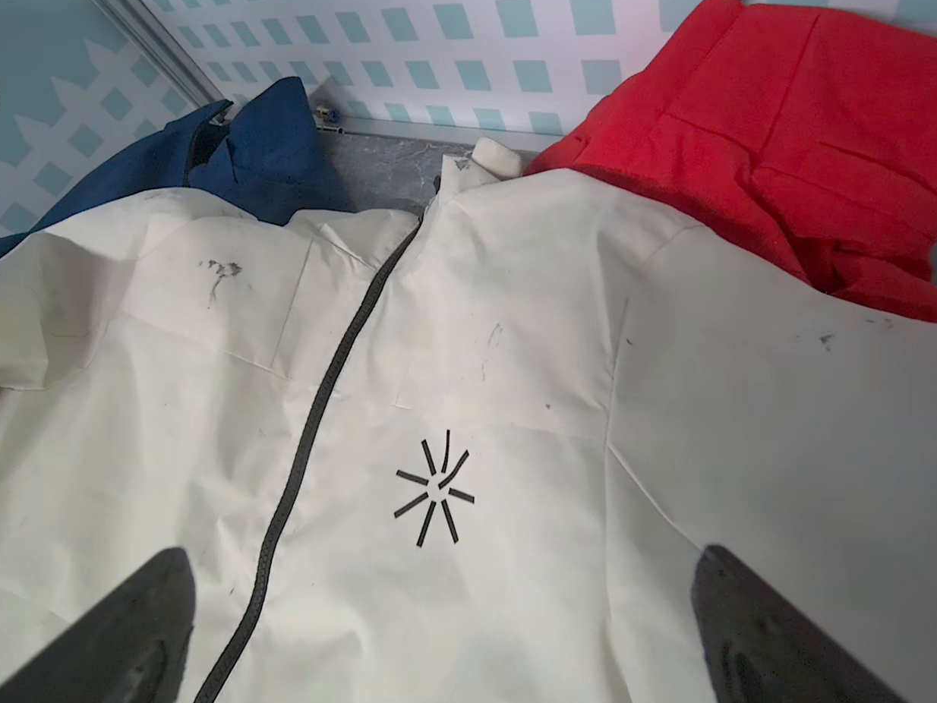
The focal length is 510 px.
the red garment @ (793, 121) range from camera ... 10.6 inches.
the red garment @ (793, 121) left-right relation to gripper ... Right.
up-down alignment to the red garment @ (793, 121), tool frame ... 1.8 inches up.
